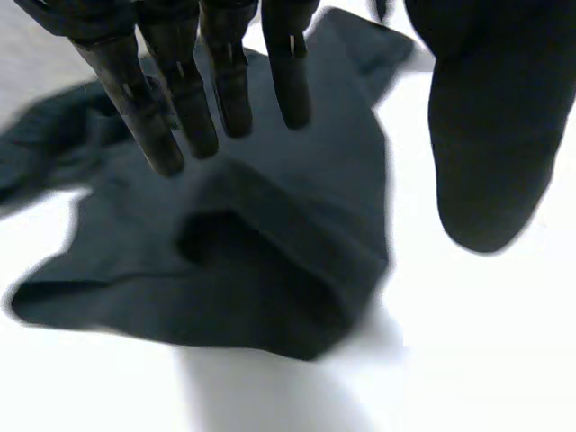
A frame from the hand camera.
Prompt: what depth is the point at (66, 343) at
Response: 211 mm

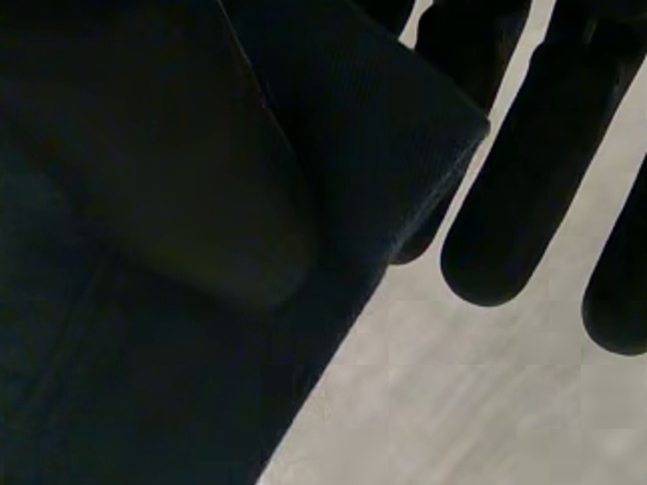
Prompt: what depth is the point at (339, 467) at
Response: 725 mm

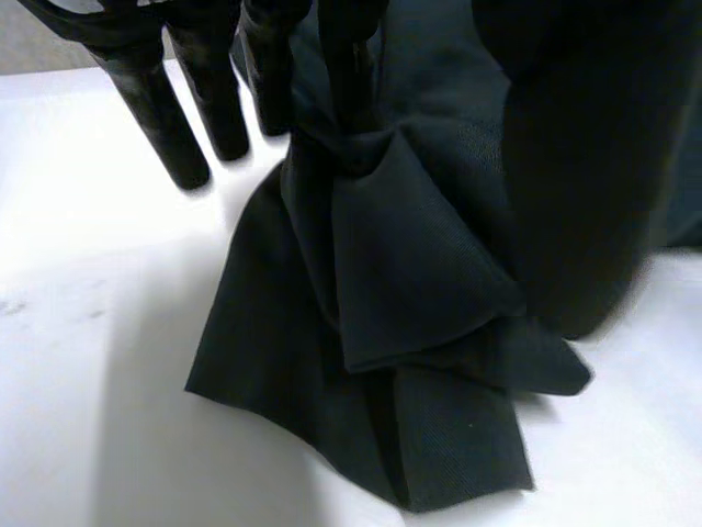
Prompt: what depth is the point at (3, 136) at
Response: 372 mm

